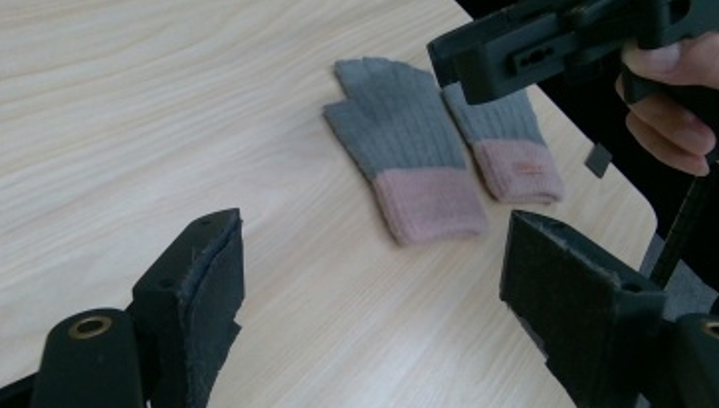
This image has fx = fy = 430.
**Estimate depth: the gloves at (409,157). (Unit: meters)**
The camera is 0.305 meters from the gloves at (409,157).

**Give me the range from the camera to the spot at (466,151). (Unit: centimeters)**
Looks like 35.5 centimeters.

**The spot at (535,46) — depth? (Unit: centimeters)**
17.1 centimeters, roughly.

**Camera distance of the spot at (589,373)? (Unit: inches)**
3.0 inches from the camera.

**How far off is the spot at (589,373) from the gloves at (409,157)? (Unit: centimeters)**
Best guess: 23.7 centimeters.

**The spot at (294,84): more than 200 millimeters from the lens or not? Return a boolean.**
True

